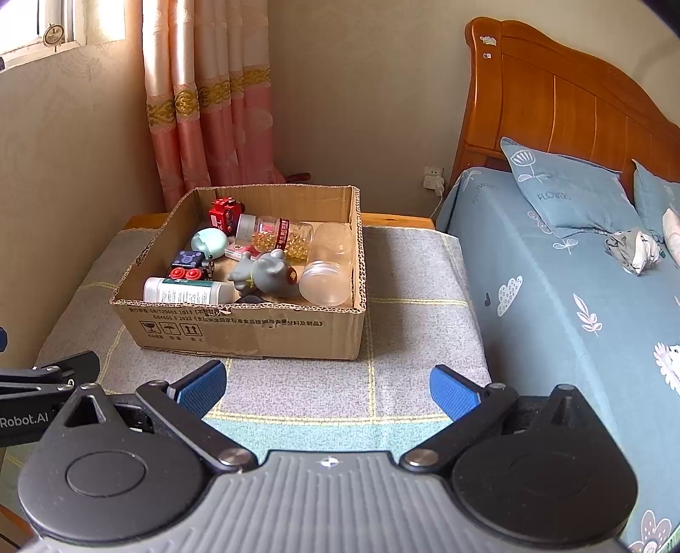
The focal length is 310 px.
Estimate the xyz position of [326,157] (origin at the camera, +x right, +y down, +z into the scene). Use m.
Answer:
(-0.014, -0.561, 1.242)

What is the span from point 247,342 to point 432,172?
1.25 m

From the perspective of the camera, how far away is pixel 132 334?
29.7cm

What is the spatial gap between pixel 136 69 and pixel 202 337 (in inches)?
23.23

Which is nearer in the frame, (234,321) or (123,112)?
(234,321)

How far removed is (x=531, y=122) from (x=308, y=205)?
3.422 feet

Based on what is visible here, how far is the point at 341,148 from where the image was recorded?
3.983 feet

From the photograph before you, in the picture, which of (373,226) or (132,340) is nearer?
(132,340)

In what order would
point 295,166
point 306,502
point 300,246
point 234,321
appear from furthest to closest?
1. point 295,166
2. point 300,246
3. point 234,321
4. point 306,502

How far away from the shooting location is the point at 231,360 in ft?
1.05

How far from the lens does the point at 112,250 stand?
0.44 meters

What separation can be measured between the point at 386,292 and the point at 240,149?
62.2 centimetres

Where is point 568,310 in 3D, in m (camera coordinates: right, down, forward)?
(0.511, 0.039, 0.535)

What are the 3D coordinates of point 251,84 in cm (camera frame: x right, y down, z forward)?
(-22.7, -60.6, 76.0)

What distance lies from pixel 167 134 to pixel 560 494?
27.33 inches

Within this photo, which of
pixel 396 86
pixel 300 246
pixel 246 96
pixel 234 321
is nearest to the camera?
pixel 234 321

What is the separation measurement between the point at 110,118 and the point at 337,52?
0.88m

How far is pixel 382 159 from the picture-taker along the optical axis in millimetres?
1244

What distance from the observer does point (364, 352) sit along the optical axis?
13.13 inches

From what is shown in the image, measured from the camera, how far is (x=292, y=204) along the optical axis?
46.5cm

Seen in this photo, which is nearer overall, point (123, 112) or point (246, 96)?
point (123, 112)

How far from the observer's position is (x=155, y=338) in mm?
300

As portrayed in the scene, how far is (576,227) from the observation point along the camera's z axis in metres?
0.77
